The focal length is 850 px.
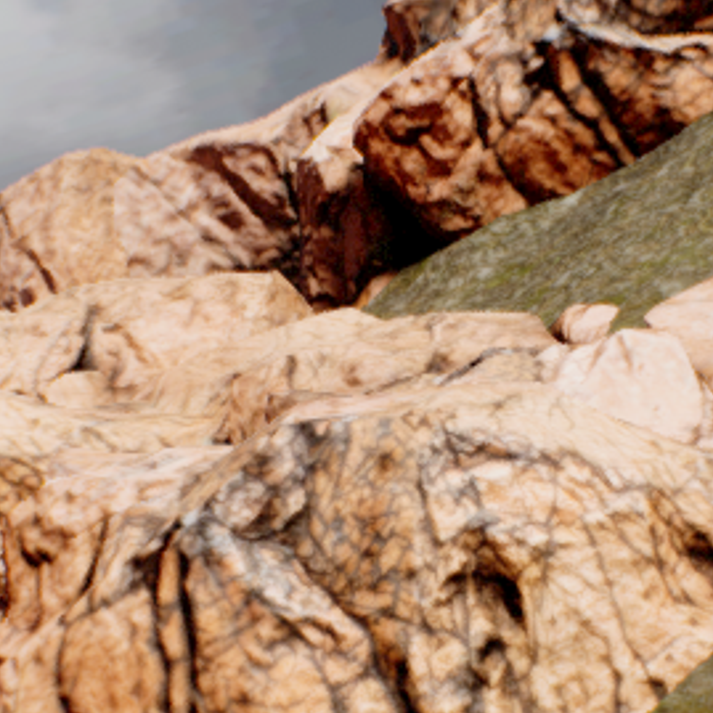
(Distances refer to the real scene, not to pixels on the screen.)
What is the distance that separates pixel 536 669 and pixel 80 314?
4338cm

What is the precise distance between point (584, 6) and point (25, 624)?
47064mm

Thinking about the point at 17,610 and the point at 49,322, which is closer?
the point at 17,610

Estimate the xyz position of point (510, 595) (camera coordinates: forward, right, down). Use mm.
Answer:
(14467, 2744, 4229)

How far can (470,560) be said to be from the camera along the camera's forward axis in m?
14.6

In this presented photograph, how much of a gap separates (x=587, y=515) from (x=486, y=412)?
2954 millimetres

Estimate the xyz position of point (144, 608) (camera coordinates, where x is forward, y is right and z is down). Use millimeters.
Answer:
(16631, -3973, 4879)

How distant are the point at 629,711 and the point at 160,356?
40.5 m

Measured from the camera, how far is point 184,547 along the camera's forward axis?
16156 mm

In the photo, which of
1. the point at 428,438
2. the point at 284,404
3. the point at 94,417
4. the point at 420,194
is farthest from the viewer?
the point at 420,194

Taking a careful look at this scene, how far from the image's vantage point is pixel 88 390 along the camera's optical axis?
50.3 m

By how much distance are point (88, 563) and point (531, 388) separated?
10.2 metres

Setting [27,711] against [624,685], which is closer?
[624,685]

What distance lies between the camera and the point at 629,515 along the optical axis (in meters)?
15.1

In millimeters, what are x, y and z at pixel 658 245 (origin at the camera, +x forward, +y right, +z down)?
(35348, 13022, -4724)

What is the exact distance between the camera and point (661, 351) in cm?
2143

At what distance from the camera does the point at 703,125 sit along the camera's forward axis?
4660cm

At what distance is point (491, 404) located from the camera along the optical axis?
17.3m

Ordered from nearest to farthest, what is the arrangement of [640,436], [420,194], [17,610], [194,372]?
[640,436]
[17,610]
[194,372]
[420,194]

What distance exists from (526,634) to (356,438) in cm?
498

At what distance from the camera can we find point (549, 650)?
1421 cm

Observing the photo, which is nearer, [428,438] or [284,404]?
[428,438]

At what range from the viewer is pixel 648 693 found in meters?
14.0
